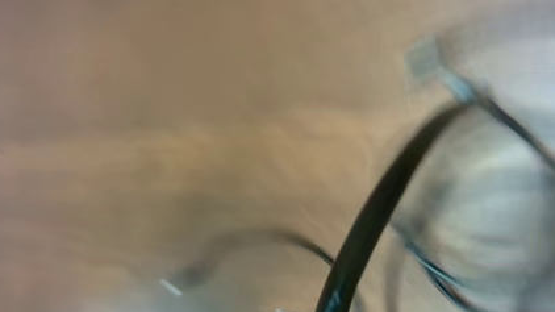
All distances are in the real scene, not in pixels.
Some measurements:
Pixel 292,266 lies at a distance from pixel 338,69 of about 17.1 cm.
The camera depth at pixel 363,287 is 32.6 cm.
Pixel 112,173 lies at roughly 51.8 cm from the camera.
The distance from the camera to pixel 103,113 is 52.2 cm.
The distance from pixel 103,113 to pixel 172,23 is 15.2 cm.
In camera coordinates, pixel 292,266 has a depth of 36.8 cm.
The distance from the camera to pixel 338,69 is 33.3 cm.
